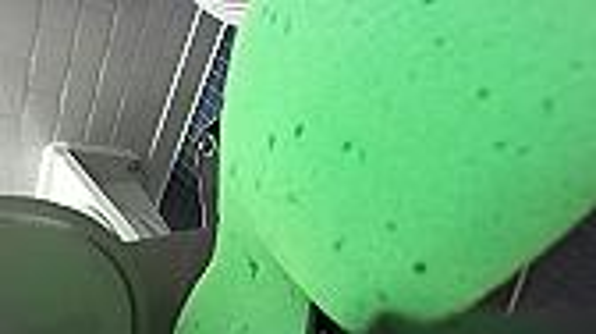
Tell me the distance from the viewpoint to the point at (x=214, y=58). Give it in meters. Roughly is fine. 1.10 m
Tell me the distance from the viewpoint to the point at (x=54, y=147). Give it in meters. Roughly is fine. 0.89 m
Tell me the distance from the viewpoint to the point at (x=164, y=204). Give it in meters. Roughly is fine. 1.23 m
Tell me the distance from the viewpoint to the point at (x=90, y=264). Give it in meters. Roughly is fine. 0.16 m
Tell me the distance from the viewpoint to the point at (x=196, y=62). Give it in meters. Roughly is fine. 1.12 m
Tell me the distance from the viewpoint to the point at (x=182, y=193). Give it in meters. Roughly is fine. 1.17 m
